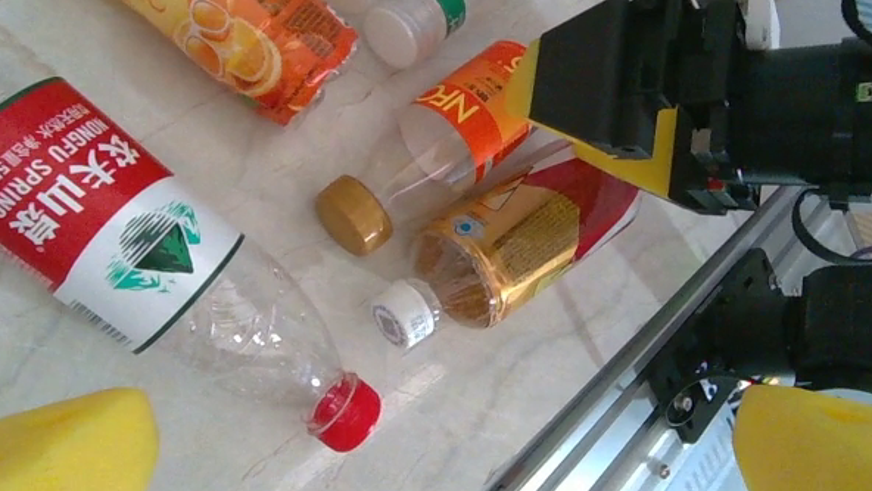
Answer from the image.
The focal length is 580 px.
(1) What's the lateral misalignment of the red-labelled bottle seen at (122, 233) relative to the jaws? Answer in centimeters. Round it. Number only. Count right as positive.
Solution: -11
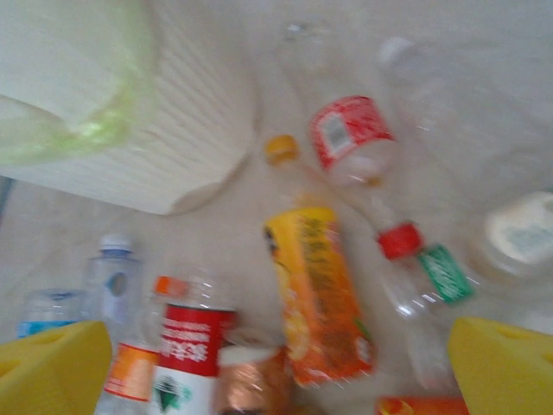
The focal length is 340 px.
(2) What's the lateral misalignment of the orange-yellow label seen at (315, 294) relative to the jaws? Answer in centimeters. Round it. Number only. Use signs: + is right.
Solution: 3
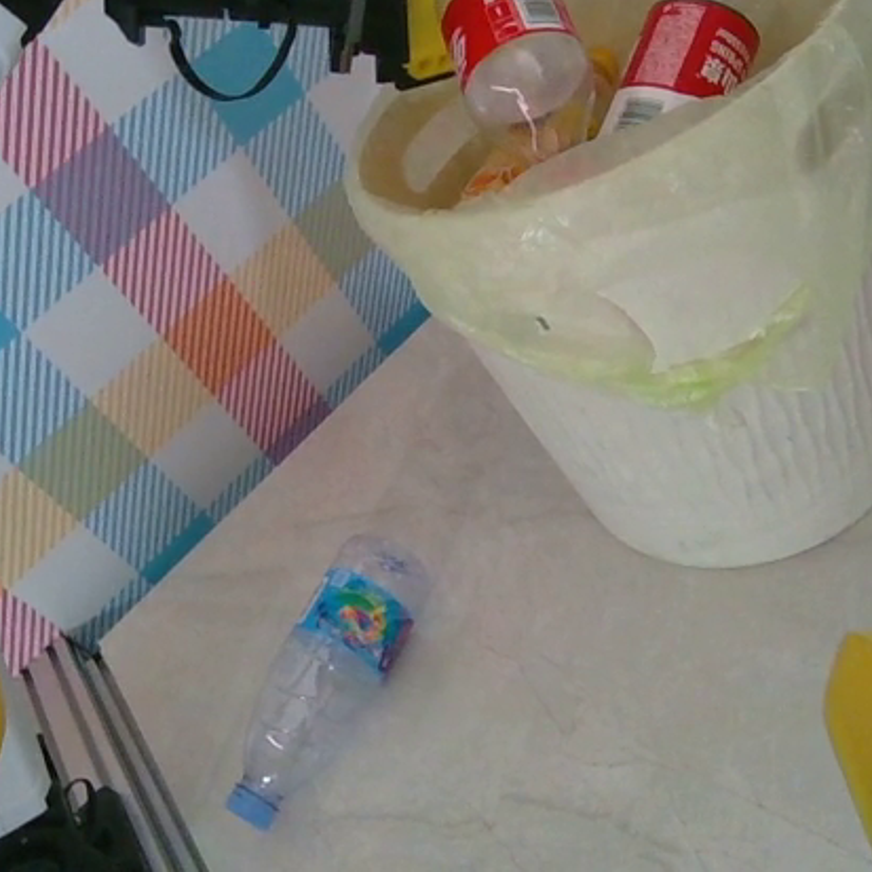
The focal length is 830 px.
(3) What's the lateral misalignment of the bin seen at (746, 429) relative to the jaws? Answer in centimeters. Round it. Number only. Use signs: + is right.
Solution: 17
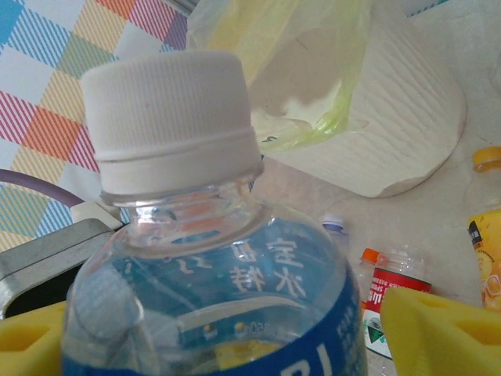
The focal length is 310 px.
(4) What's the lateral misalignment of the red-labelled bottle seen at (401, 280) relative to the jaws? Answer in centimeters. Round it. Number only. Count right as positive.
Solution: 17
